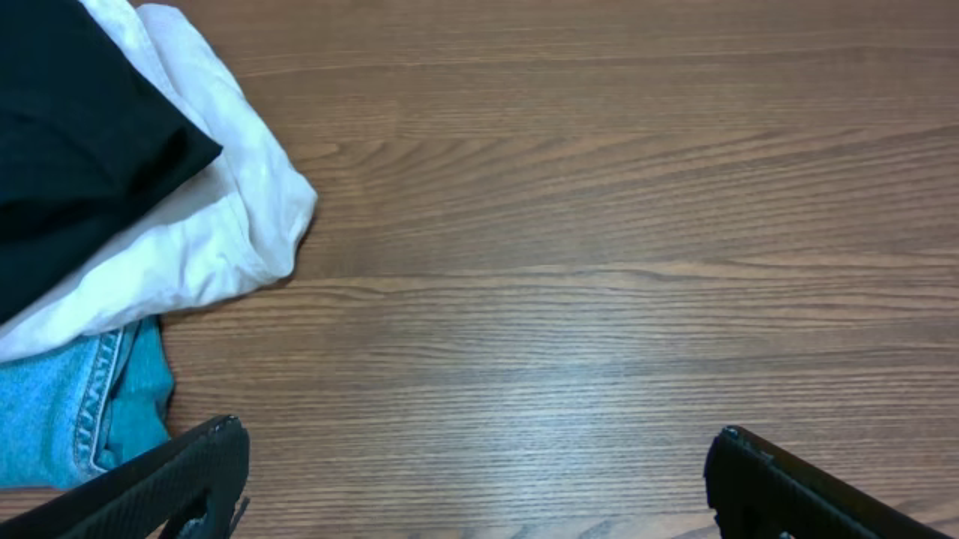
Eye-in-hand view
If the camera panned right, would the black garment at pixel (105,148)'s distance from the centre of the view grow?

Yes.

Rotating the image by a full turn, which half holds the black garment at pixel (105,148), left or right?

Left.

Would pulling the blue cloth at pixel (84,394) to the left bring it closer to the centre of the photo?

No.

